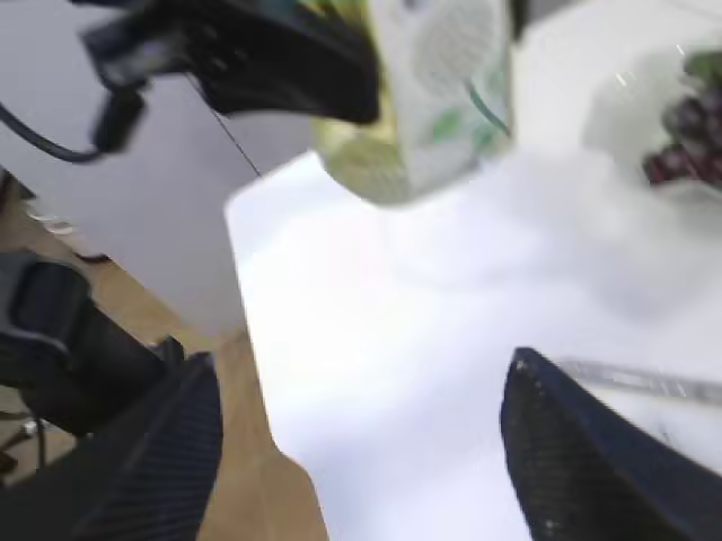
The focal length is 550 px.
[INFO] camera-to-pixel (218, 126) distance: 125.4 centimeters
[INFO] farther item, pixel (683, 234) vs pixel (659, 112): pixel (659, 112)
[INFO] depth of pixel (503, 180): 58.1 centimeters
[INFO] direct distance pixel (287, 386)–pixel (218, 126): 87.3 centimeters
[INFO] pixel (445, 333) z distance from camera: 48.6 centimeters
